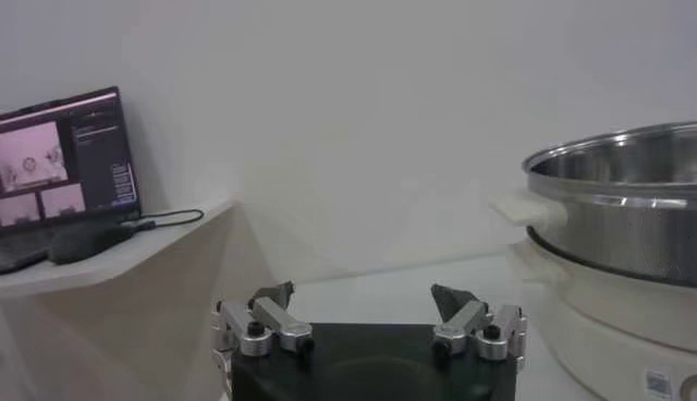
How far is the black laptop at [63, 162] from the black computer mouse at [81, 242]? ~38.3 cm.
